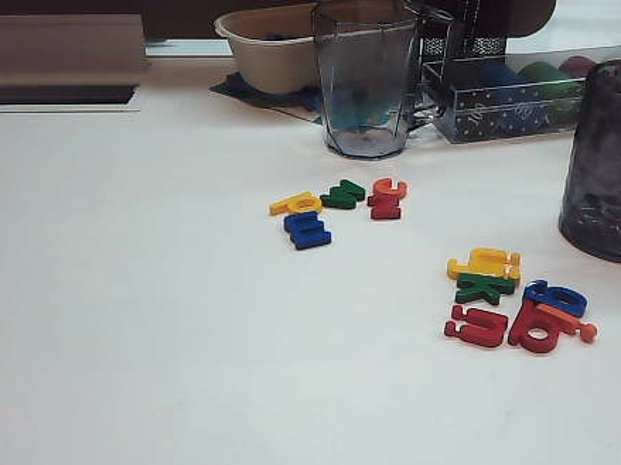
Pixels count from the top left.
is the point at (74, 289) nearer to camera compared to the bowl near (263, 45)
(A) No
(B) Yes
B
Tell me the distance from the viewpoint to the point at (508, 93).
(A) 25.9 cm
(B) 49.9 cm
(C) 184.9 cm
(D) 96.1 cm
B
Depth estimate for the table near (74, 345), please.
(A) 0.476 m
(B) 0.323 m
B
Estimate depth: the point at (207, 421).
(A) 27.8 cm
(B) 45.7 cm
A
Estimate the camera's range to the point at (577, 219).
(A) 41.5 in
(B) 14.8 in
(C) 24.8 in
B
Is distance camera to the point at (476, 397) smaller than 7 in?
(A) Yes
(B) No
B
